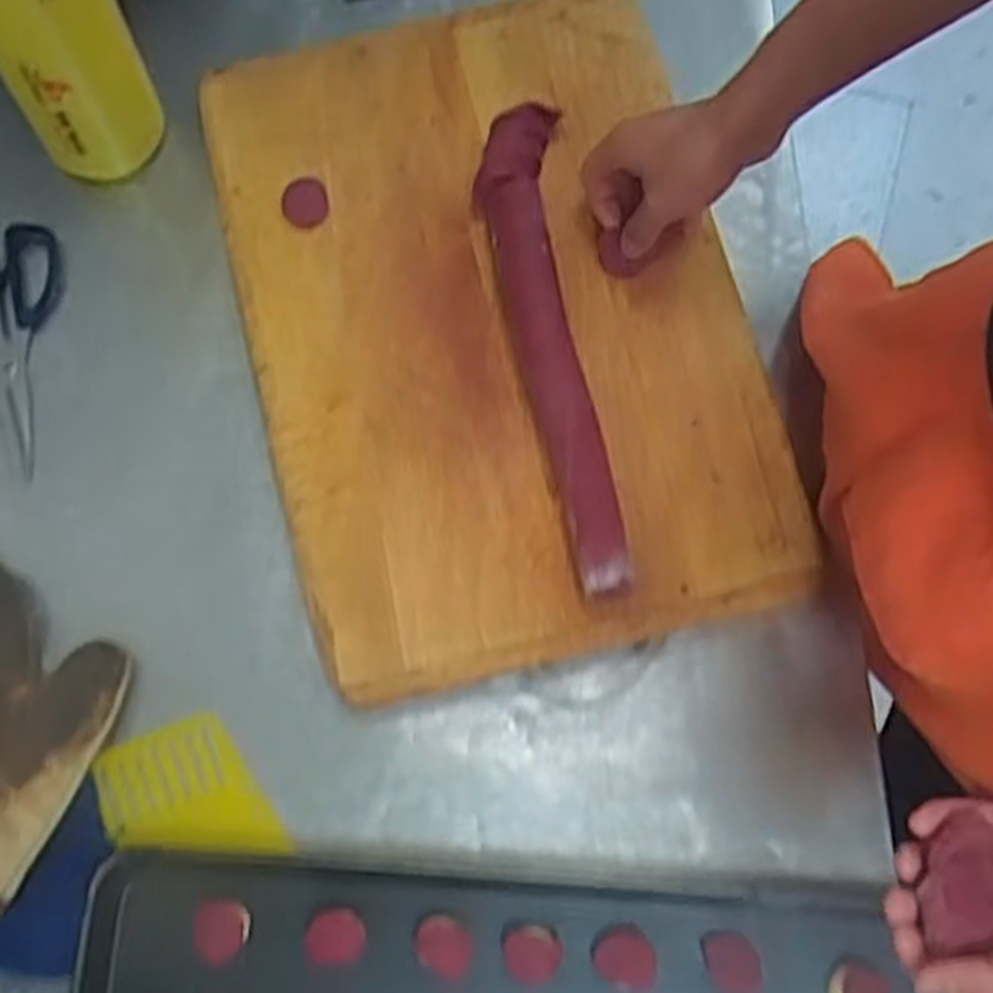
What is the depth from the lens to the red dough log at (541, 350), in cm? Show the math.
Edge pixels: (507, 111), (588, 597)
Physical size across the line of sight ≈ 32.0 cm
Size in the image = √((588 - 507)² + (597 - 111)²) = 493 px
Focal length ≈ 1080 px
Depth = focal length × physical size / size in the image = 1080 × 32.0 / 493 = 70.1 cm
